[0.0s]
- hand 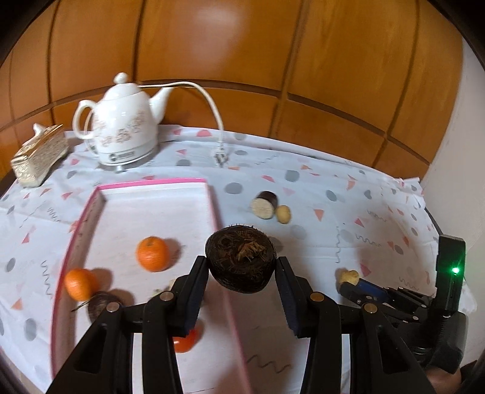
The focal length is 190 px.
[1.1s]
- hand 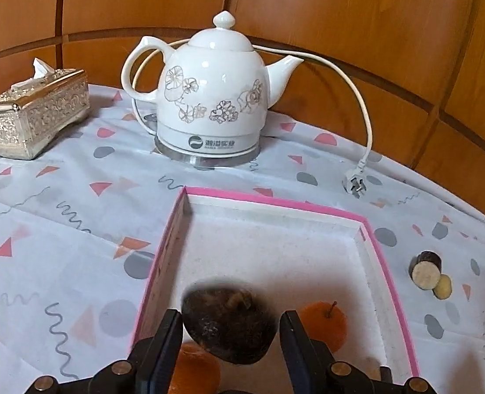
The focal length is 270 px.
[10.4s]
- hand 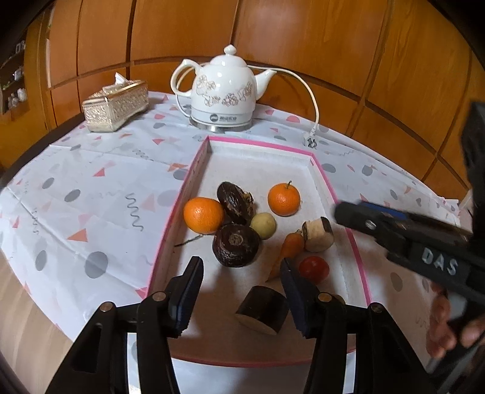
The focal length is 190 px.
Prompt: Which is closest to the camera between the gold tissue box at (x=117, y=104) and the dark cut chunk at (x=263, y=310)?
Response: dark cut chunk

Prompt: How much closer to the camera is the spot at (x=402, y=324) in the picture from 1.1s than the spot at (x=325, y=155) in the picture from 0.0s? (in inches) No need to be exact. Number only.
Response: 13

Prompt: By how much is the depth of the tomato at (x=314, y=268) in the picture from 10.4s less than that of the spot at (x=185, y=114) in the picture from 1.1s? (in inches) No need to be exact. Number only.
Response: 6

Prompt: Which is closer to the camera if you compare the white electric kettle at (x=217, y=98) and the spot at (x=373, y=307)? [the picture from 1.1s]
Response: spot at (x=373, y=307)

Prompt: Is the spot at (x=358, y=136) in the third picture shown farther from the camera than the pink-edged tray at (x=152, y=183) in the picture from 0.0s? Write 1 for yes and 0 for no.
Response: 1

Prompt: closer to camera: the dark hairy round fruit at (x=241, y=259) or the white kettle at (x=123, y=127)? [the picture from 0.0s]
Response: dark hairy round fruit

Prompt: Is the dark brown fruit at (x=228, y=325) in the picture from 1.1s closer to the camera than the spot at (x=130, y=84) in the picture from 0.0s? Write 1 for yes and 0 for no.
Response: 1

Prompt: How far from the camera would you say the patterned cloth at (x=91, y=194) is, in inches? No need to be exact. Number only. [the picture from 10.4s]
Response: 8

